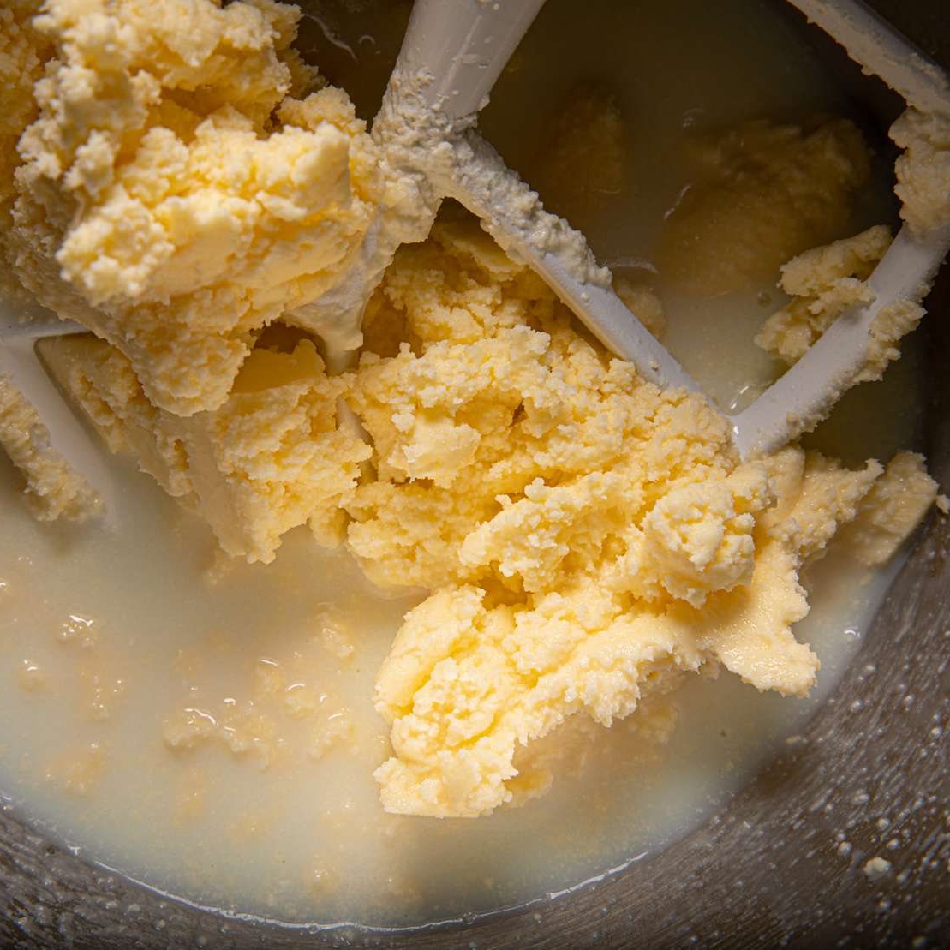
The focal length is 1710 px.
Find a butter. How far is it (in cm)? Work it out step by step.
Pixel: (558, 531)
Edge pixels: (404, 253), (651, 690)
Size in pixels = √((651 − 404)² + (690 − 253)²) = 502 px
True size ≈ 7.0 cm
Depth = focal length × true size / size in pixels = 1710 × 7.0 / 502 = 23.8 cm
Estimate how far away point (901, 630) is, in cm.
25.4
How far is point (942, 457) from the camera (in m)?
0.255
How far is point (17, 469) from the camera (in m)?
0.261
